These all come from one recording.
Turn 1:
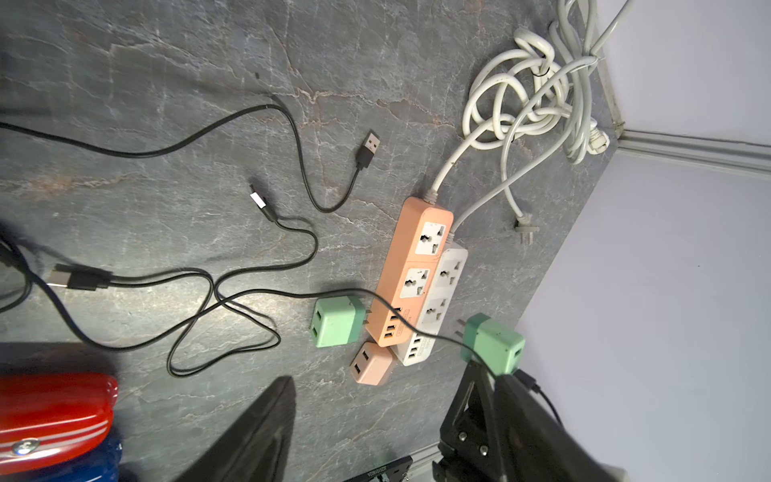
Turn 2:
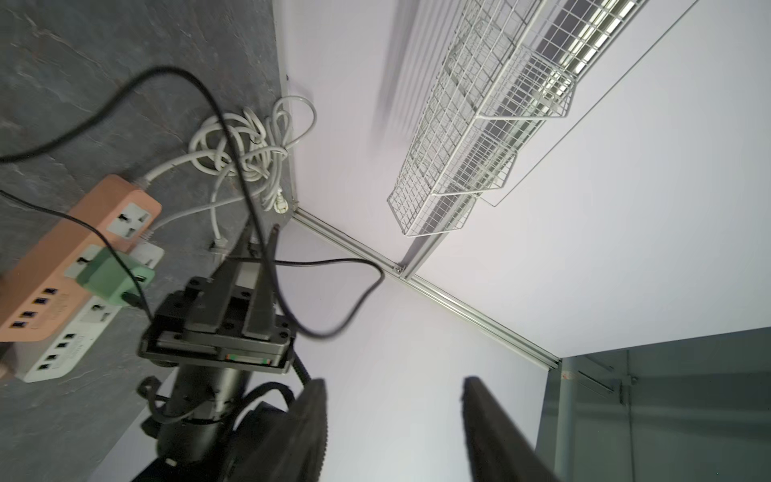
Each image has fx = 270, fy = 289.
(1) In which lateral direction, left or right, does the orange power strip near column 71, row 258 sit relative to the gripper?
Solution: Left
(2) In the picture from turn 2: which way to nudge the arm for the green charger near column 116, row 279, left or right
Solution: Left
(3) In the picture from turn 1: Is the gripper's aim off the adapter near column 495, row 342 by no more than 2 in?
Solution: No
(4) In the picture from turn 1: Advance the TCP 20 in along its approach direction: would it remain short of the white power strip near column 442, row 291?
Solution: No
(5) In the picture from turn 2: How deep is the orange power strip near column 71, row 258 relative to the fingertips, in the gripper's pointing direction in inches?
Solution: Approximately 6.2 in
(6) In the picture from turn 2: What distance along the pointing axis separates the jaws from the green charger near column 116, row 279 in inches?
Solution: Approximately 6.2 in
